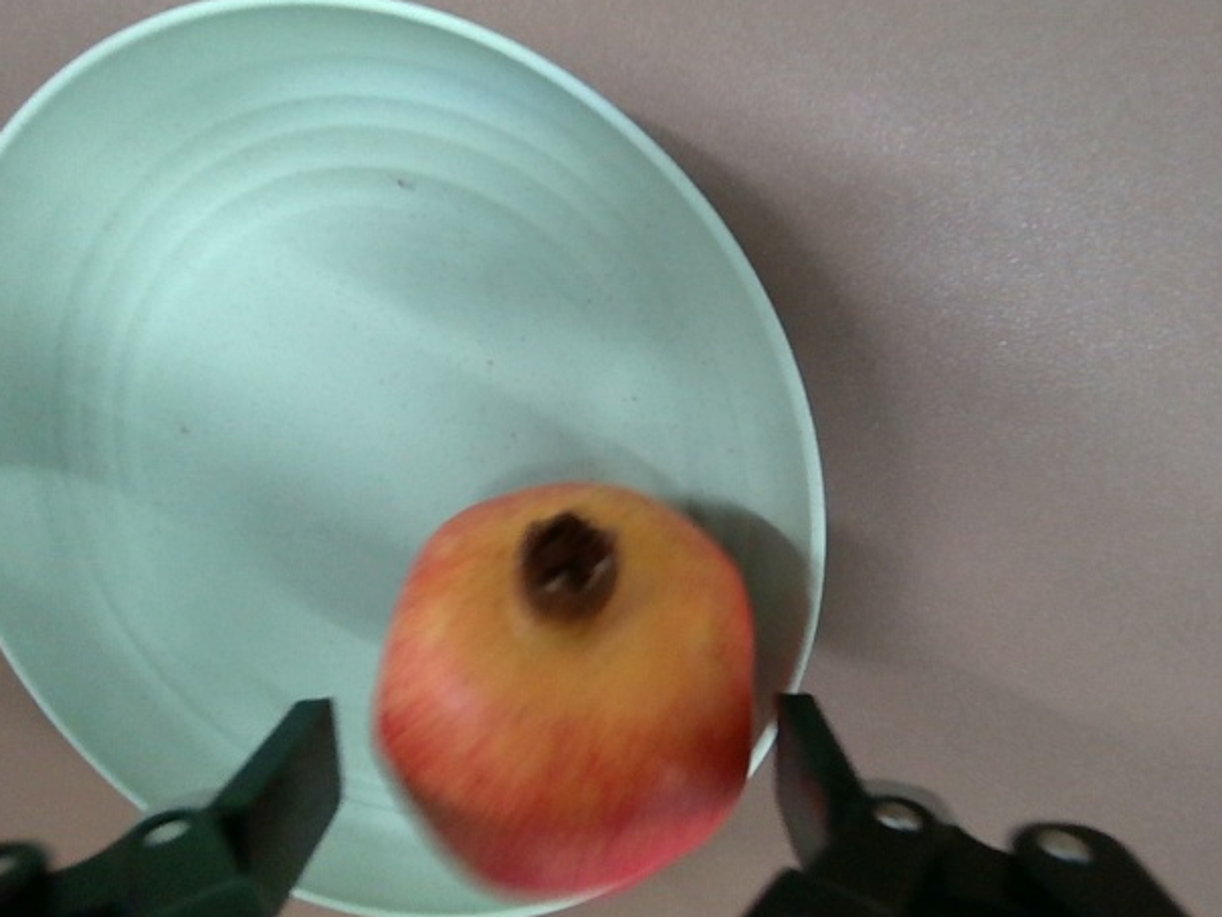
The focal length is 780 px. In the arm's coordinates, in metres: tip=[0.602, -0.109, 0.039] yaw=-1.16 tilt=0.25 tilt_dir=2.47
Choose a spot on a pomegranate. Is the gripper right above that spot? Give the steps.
Pomegranate: pixel (566, 699)
Going straight down, the gripper lands at: (557, 734)
Gap right in the picture ≈ 0.009 m
Gap up in the picture ≈ 0.023 m
Picture right, in the arm's axes = (cos(yaw), sin(yaw)) = (cos(-1.16), sin(-1.16)) = (0.399, -0.917)
Picture up, in the arm's axes = (-sin(yaw), cos(yaw)) = (0.917, 0.399)
Move = gap right × picture right + gap up × picture up = 0.009 × (0.399, -0.917) + 0.023 × (0.917, 0.399) = (0.025, 0.001) m
Goal = tip + move = (0.602, -0.109) + (0.025, 0.001) = (0.627, -0.108) m
Distance to move = √(0.025² + 0.001²) = 0.025 m
Lined up (within 0.02 m)? 0.025 ≥ 0.02, so no
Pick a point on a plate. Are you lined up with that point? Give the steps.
Plate: pixel (263, 366)
Going straight down, the gripper lands at: (557, 734)
Gap right in the picture ≈ -0.087 m
Gap up in the picture ≈ 0.072 m
Picture right, in the arm's axes = (cos(yaw), sin(yaw)) = (cos(-1.16), sin(-1.16)) = (0.399, -0.917)
Picture up, in the arm's axes = (-sin(yaw), cos(yaw)) = (0.917, 0.399)
Move = gap right × picture right + gap up × picture up = -0.087 × (0.399, -0.917) + 0.072 × (0.917, 0.399) = (0.031, 0.109) m
Goal = tip + move = (0.602, -0.109) + (0.031, 0.109) = (0.633, 0.000) m
Distance to move = √(0.031² + 0.109²) = 0.113 m
Lined up (within 0.02 m)? 0.113 ≥ 0.02, so no
